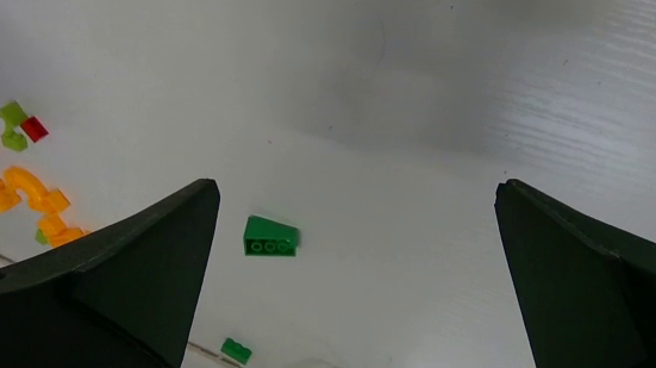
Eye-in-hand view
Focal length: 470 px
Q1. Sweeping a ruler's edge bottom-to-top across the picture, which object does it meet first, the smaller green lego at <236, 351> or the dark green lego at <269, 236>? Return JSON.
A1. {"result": "the smaller green lego"}

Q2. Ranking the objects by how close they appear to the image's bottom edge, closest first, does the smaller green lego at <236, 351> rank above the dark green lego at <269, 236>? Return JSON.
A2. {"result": "yes"}

